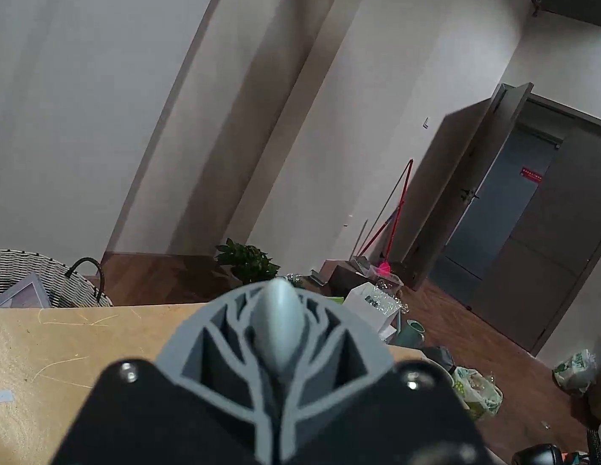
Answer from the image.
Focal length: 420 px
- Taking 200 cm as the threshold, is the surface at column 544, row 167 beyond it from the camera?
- Yes.
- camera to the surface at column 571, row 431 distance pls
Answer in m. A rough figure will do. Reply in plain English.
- Seen from the camera, the surface at column 571, row 431 lies at a depth of 2.63 m.
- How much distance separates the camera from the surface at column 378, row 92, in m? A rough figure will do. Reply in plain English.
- The estimated depth of the surface at column 378, row 92 from the camera is 2.42 m.
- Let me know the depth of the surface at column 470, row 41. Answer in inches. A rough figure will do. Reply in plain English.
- Measured from the camera, the surface at column 470, row 41 is 130 in away.
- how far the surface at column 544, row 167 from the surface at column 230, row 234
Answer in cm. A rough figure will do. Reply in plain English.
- The estimated distance from the surface at column 230, row 234 to the surface at column 544, row 167 is 356 cm.
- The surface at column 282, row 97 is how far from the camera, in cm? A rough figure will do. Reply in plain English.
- The camera sees the surface at column 282, row 97 at a depth of 219 cm.
